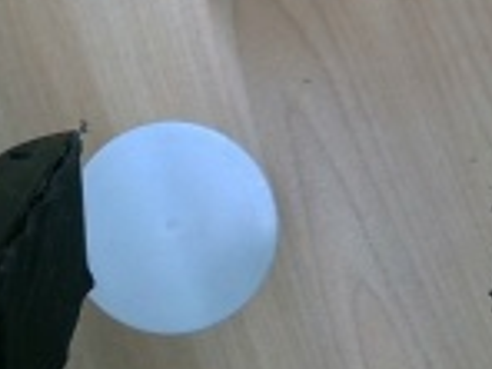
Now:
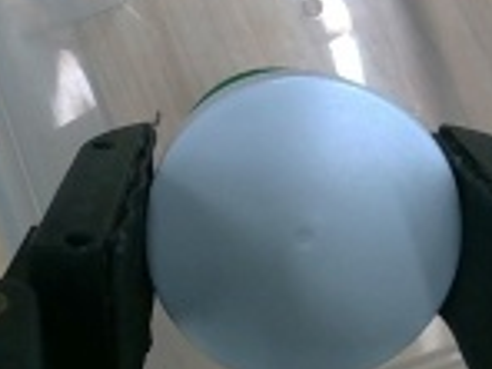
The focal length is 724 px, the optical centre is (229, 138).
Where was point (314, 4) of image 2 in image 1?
out of view
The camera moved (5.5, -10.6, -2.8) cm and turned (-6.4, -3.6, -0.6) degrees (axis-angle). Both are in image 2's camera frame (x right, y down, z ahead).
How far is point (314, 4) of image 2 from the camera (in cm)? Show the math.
Match in image 1: out of view, so can't triangulate
Depth by eye: about 21.2 cm
